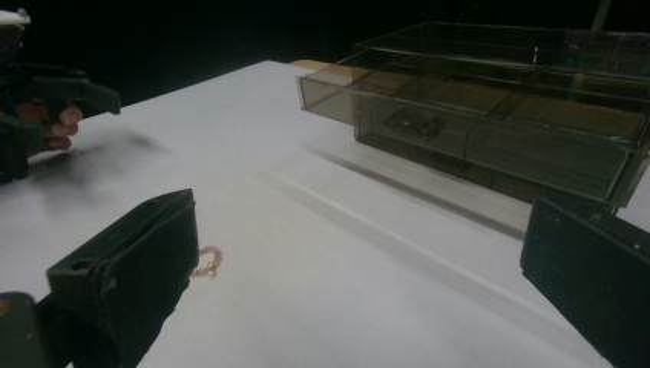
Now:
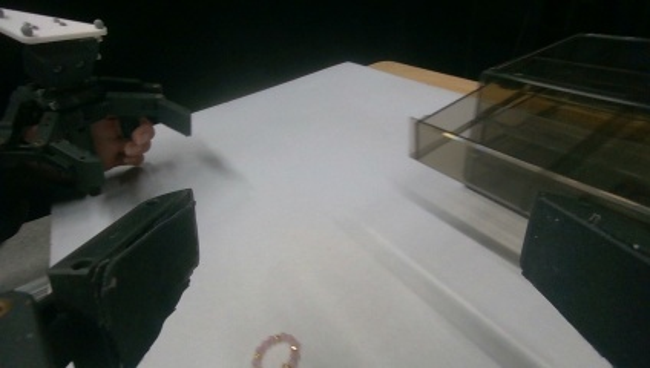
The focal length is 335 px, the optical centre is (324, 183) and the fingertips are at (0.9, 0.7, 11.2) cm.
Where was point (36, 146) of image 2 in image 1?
out of view
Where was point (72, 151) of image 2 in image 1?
[10, 119]
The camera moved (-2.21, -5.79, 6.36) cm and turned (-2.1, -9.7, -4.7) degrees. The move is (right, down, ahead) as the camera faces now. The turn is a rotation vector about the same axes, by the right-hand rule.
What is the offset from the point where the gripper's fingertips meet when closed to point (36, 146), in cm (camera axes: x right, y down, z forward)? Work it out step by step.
Same point in image 1: out of view, so can't triangulate
Depth by eye ≈ 23.0 cm
Right of the camera ≈ -20.1 cm
Down from the camera ≈ -2.6 cm
Offset = (right, down, depth) - fingertips = (-20.1, -2.6, 23.0) - (0.9, 0.7, 11.2) = (-21.0, -3.3, 11.8) cm
Between the fingers? no
